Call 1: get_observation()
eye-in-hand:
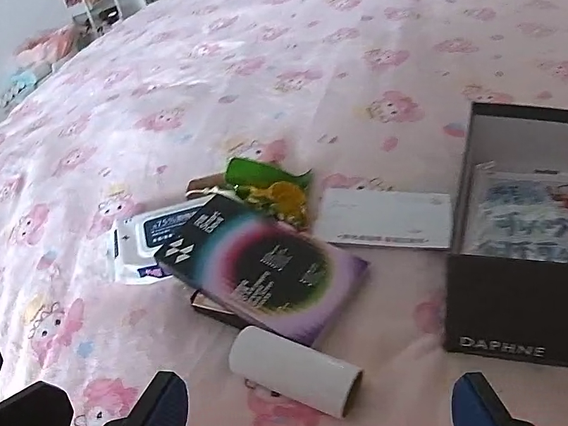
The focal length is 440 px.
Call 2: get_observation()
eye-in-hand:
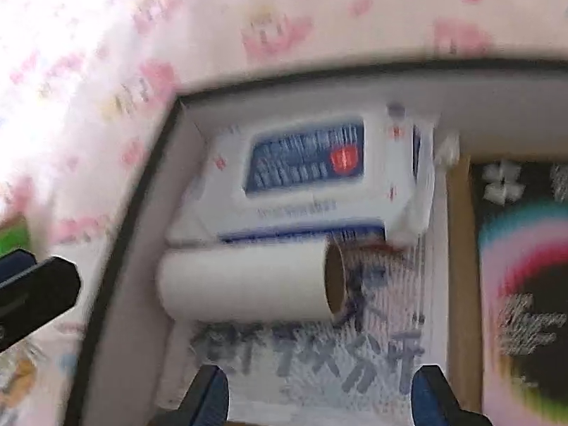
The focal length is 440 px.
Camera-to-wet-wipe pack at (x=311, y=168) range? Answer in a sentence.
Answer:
The wet-wipe pack at (x=311, y=168) sits about 25.8 centimetres away.
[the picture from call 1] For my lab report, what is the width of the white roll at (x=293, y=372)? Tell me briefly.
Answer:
Just about 4.2 centimetres.
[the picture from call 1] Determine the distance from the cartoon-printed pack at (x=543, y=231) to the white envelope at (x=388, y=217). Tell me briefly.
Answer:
Estimated: 15.9 centimetres.
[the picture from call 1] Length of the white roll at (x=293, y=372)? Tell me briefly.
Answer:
around 10.3 centimetres
